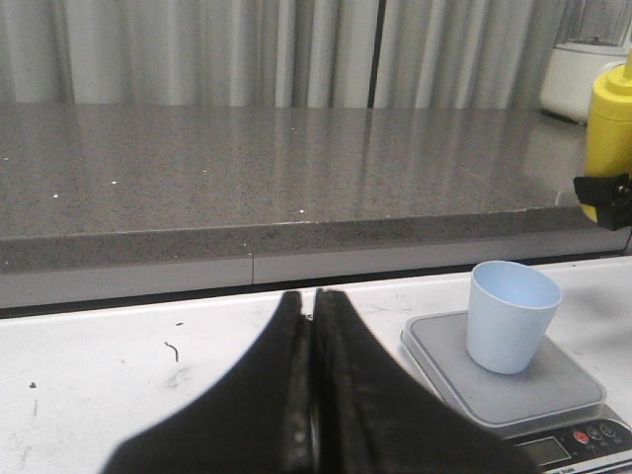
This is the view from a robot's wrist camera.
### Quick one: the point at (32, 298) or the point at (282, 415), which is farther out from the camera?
the point at (32, 298)

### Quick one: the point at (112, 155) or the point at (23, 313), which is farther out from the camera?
the point at (112, 155)

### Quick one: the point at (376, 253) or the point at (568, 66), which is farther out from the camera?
the point at (568, 66)

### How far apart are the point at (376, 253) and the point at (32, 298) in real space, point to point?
40.8 centimetres

